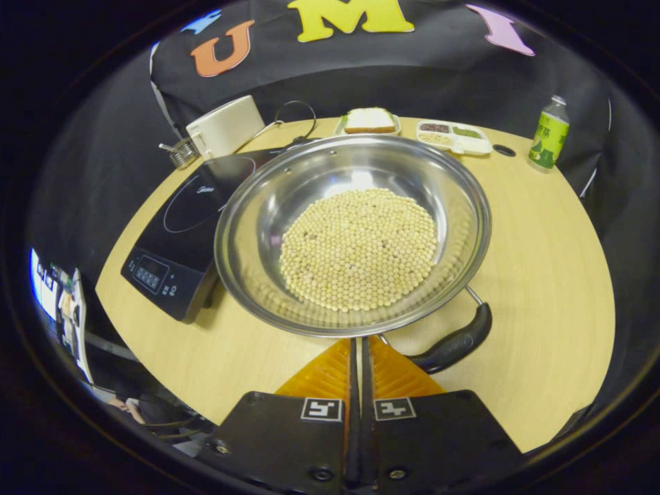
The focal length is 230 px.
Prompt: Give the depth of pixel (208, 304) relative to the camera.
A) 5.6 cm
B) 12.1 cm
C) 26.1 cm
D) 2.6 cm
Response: C

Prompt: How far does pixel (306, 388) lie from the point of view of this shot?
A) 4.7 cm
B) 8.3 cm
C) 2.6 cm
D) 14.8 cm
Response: B

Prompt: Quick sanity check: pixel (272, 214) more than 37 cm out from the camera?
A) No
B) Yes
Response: A

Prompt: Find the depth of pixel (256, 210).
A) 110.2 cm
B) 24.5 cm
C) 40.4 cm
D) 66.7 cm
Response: B

